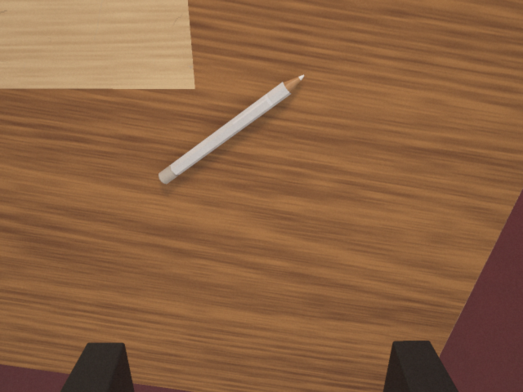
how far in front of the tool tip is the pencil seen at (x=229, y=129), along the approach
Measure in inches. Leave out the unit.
8

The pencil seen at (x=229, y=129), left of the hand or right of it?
left

